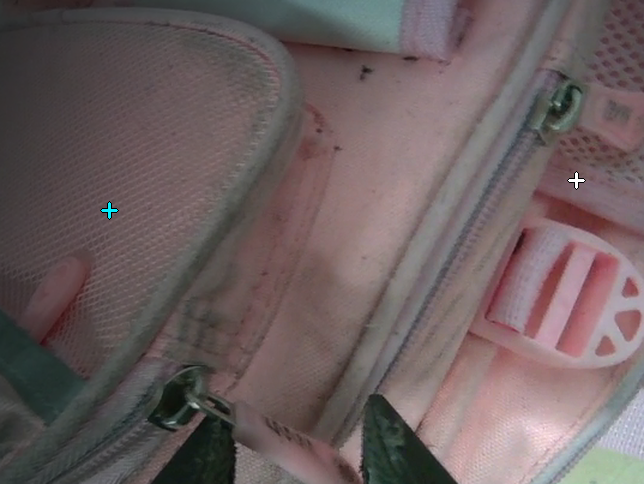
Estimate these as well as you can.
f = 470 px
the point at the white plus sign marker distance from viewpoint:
0.121 metres.
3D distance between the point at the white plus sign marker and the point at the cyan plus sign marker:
0.122 metres.
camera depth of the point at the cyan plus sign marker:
0.125 metres.
